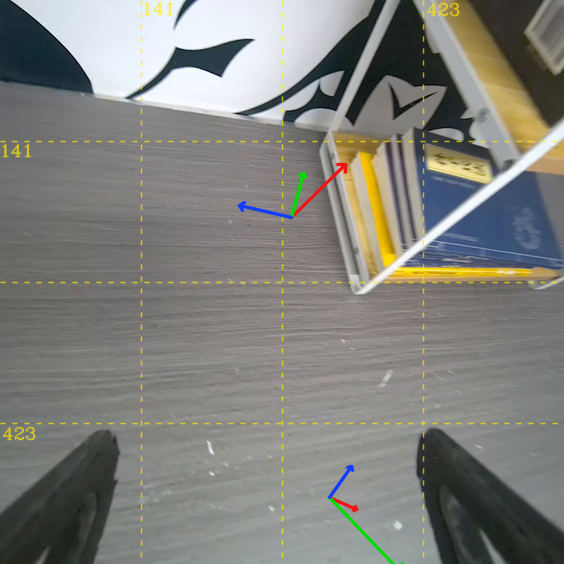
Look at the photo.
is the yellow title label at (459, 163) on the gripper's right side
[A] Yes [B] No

A

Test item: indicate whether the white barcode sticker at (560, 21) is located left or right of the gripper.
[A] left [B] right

B

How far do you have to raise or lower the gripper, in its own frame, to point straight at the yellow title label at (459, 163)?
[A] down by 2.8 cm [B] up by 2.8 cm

B

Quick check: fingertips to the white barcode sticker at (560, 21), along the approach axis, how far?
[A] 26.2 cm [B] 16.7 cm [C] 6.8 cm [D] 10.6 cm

B

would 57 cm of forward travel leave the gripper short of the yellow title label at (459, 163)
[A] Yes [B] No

B

